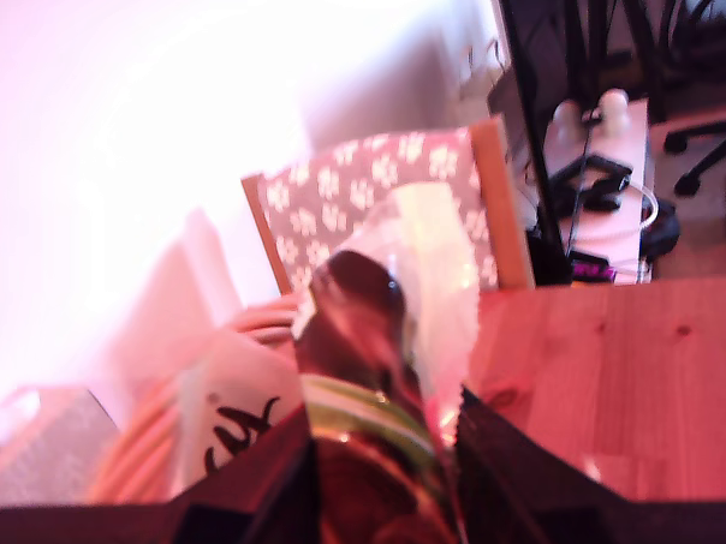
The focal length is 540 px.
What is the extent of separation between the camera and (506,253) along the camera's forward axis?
578mm

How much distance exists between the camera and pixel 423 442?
0.284ft

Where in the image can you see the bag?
(363,347)

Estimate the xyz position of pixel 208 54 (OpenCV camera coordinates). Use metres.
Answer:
(-0.205, -0.289, 0.735)

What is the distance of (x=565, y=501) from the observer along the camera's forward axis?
0.257 feet

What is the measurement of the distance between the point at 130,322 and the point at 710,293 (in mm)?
588

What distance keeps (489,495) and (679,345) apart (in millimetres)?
415

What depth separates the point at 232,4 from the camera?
774 millimetres

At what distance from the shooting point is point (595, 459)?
1.223ft

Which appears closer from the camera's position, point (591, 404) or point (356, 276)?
point (356, 276)

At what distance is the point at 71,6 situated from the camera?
580 millimetres

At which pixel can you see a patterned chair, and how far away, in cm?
(375, 190), 61.5 cm

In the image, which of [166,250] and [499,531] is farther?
[166,250]

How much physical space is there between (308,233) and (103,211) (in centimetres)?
23.1

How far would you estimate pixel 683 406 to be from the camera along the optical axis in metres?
0.384

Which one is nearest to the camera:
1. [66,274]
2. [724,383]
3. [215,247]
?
[724,383]

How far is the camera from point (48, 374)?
54.0cm

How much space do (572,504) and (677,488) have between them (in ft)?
1.078

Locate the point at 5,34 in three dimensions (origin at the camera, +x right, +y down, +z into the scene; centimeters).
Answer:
(-33.9, -22.6, 52.3)
